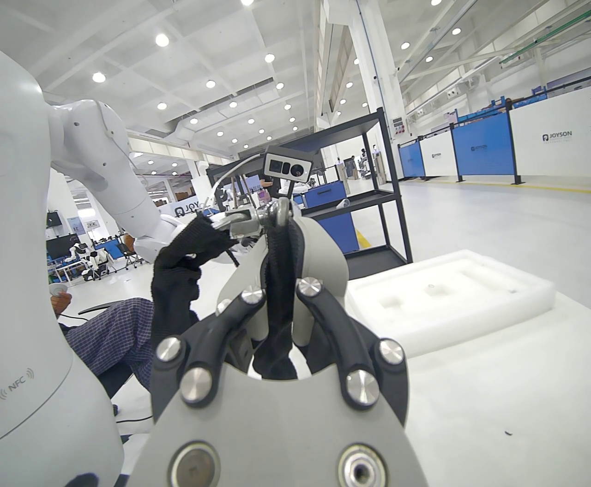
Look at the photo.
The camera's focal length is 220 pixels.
How much is the distance from the point at (422,313) to the point at (148,115)? Report lengths in m.
Answer: 7.38
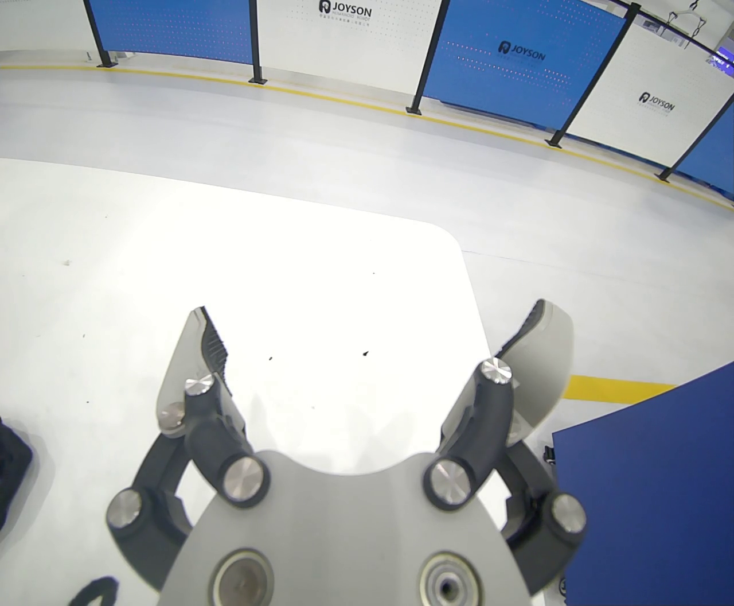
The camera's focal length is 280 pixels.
How much is the distance from the point at (334,87) to the point at (534,380)? Report lengths in m.
Answer: 3.00
